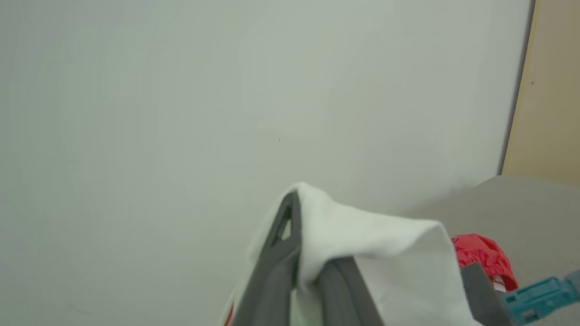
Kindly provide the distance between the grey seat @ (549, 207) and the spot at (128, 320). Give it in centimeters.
109.4 cm
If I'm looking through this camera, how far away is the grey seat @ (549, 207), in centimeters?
79.7 cm
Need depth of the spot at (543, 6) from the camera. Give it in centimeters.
116.1 cm
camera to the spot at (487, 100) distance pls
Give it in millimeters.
1268 mm
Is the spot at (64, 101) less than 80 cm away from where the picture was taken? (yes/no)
yes
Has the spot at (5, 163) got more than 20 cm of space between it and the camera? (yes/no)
yes
